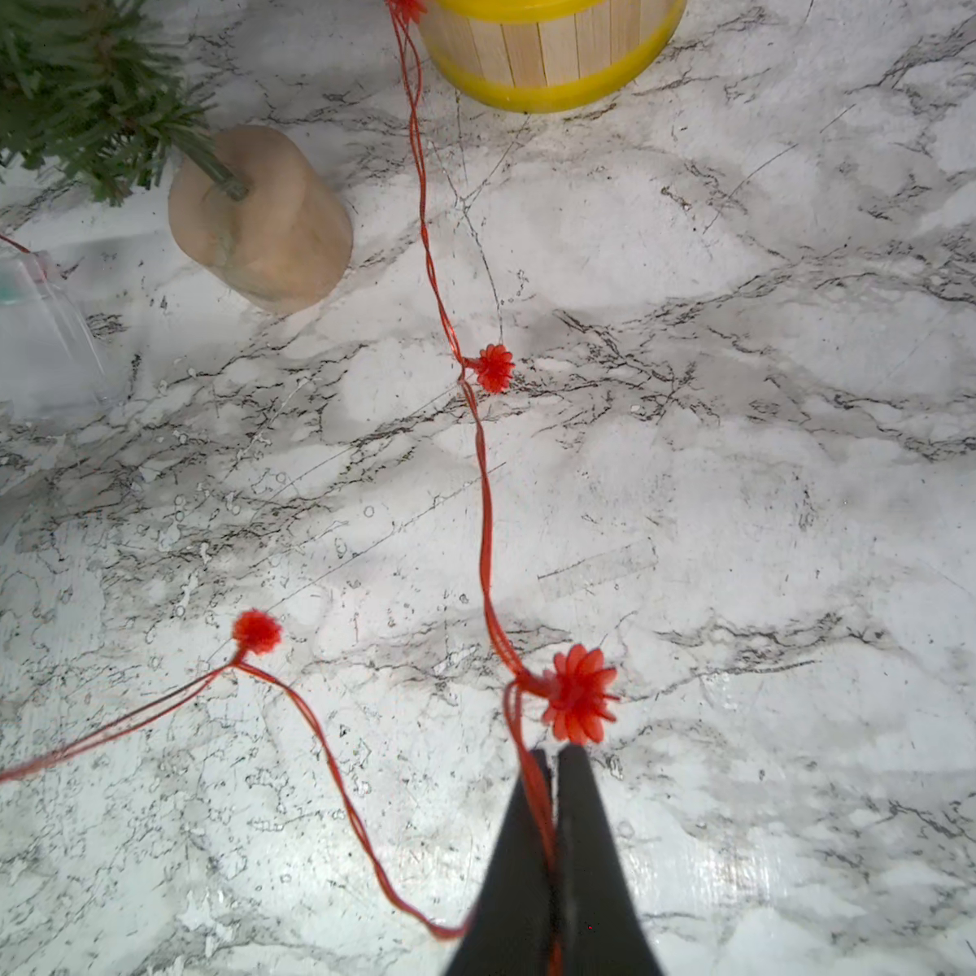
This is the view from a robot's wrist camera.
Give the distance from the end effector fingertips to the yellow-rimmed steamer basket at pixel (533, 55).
30.7 centimetres
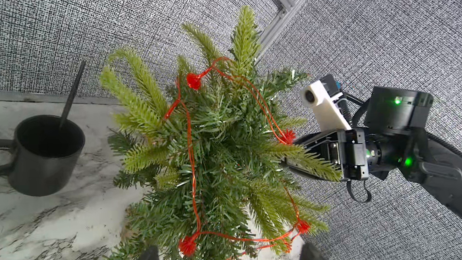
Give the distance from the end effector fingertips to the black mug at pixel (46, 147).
39.0 centimetres
